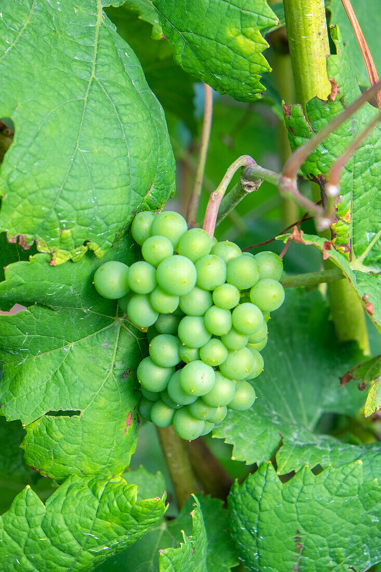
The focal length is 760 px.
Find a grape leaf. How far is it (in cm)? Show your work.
Position in the image: (293, 381)
Endpoints: (252, 462), (328, 305)
Size in pixels = sqrt((328 - 252)^2 + (462 - 305)^2) = 174 px
Real size ≈ 7.3 cm
Depth = focal length * real size / size in pixels = 760 * 7.3 / 174 = 31.9 cm
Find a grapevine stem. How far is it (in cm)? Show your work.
Position in the image: (201, 156)
Endpoints: (191, 225), (210, 88)
Size in pixels = sqrt((210 - 191)^2 + (225 - 88)^2) = 138 px
Real size ≈ 5.3 cm
Depth = focal length * real size / size in pixels = 760 * 5.3 / 138 = 29.2 cm
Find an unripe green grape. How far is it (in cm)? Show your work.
Position in the image: (176, 275)
Endpoints: (159, 263), (193, 286)
Size in pixels = sqrt((193 - 159)^2 + (286 - 263)^2) = 41 px
Real size ≈ 1.2 cm
Depth = focal length * real size / size in pixels = 760 * 1.2 / 41 = 22.2 cm
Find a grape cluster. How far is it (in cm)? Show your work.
Position in the image: (195, 319)
Endpoints: (176, 212), (210, 429)
Size in pixels = sqrt((210 - 176)^2 + (429 - 212)^2) = 220 px
Real size ≈ 6.5 cm
Depth = focal length * real size / size in pixels = 760 * 6.5 / 220 = 22.5 cm
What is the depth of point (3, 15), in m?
0.22
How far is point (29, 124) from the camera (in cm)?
21.6
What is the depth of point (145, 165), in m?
0.23
